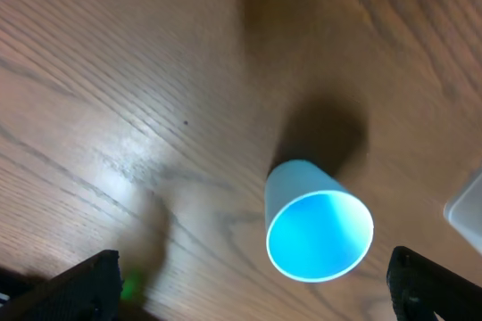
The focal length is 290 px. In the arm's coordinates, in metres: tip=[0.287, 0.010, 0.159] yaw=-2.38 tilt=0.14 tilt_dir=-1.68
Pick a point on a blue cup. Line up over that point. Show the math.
Blue cup: at (319, 218)
Spot straight below the gripper: (226, 129)
Offset right in the image ≈ 0.082 m
Offset up in the image ≈ -0.077 m
Image right, in the arm's axes = (cos(yaw), sin(yaw)) = (cos(-2.38), sin(-2.38)) = (-0.724, -0.690)
Image up, in the arm's axes = (-sin(yaw), cos(yaw)) = (0.690, -0.724)
Move = offset right × image right + offset up × image up = 0.082 × (-0.724, -0.690) + (-0.077) × (0.690, -0.724) = (-0.112, -0.001) m
Goal = tip + move = (0.287, 0.010) + (-0.112, -0.001) = (0.175, 0.009) m
Length of the move = √((-0.112)² + (-0.001)²) = 0.112 m
Lined up before the move (within 0.02 m)? 0.112 ≥ 0.02, so no
